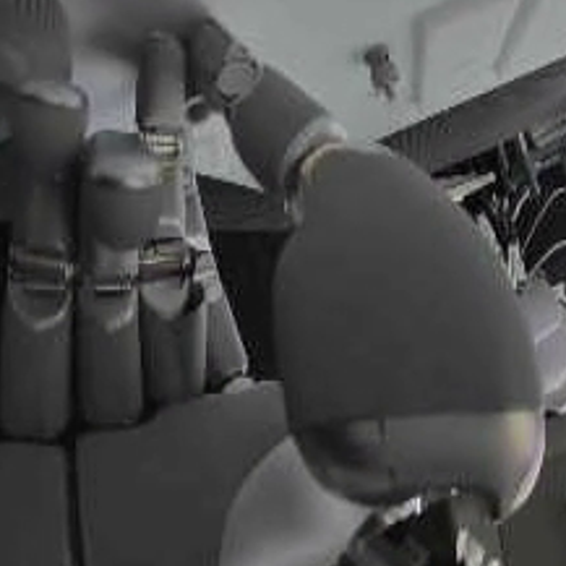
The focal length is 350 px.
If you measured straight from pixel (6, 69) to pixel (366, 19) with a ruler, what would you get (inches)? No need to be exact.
5
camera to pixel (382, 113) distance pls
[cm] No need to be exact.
24
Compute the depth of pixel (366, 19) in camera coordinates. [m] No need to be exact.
0.12
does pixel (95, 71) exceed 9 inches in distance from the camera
No.
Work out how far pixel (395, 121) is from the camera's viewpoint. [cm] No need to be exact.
27
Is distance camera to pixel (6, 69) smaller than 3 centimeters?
No.
